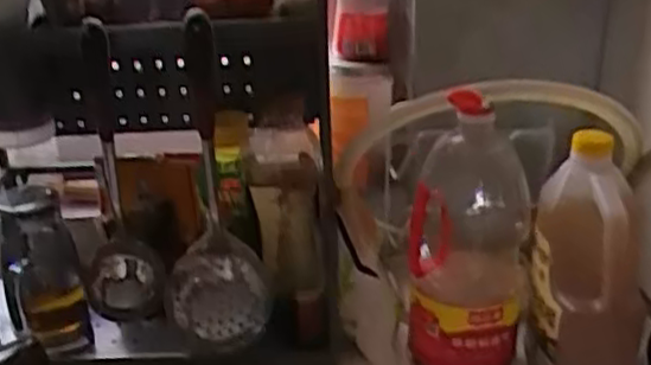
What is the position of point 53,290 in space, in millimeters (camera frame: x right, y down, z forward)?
(-308, 123, 900)

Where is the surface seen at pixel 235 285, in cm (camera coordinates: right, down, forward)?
(-9.1, 10.4, 81.1)

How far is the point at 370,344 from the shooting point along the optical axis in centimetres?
84.6

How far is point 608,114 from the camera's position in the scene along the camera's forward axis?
0.803 m

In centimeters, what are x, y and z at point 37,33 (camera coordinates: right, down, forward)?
(-27.2, -14.1, 76.3)

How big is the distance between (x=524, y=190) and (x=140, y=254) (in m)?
0.433

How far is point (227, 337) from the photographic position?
0.814 meters

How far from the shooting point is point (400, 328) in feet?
2.794

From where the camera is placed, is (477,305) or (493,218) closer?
(477,305)

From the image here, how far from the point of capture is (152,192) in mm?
960

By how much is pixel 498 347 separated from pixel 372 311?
130 mm

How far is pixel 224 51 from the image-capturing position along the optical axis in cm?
85.3

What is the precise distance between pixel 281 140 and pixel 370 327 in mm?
229

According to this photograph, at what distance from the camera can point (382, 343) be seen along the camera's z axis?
841 millimetres

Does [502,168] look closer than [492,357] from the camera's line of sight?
No

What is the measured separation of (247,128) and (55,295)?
0.291 meters

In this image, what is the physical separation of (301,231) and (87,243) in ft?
1.047

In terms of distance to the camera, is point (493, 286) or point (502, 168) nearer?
point (493, 286)

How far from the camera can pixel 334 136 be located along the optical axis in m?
0.975

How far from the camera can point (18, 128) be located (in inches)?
32.03

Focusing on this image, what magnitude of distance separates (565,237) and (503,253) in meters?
0.058
